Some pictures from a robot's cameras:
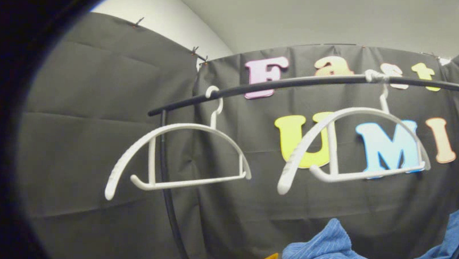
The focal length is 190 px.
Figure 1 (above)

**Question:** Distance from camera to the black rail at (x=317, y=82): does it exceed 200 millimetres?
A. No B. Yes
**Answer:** B.

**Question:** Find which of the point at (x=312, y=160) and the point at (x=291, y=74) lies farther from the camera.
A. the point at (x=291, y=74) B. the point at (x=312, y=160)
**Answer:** A.

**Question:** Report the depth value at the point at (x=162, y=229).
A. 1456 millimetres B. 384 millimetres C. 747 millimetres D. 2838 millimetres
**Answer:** C.

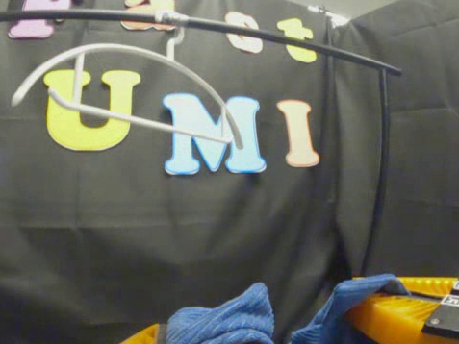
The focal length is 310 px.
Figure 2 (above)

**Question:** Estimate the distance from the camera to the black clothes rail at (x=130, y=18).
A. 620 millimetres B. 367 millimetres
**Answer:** B.

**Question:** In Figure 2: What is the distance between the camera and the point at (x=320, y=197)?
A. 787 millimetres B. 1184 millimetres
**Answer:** B.

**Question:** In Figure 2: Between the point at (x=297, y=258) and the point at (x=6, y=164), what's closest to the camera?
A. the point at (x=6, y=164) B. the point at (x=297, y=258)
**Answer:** A.

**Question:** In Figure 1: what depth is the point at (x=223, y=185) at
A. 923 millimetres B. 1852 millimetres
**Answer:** A.

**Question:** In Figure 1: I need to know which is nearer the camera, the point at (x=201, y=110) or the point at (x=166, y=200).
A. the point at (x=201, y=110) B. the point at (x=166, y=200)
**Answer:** B.

